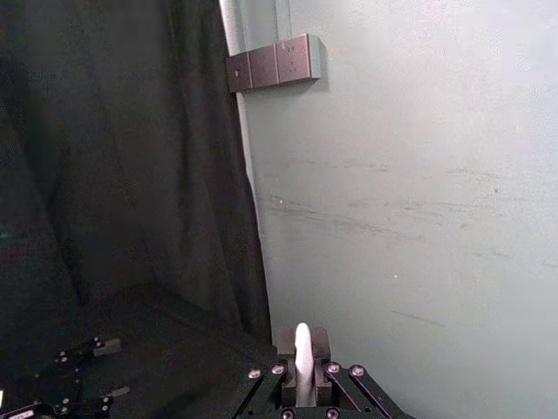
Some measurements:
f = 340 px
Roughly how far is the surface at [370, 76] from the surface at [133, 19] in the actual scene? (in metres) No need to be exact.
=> My estimate is 0.56 m.
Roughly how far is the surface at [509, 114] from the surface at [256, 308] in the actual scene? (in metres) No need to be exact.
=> My estimate is 0.81 m.
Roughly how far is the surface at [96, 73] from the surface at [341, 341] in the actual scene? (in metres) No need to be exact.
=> My estimate is 0.90 m.
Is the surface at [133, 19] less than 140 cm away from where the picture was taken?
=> yep
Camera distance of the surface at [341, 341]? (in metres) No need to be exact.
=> That's 0.93 m.
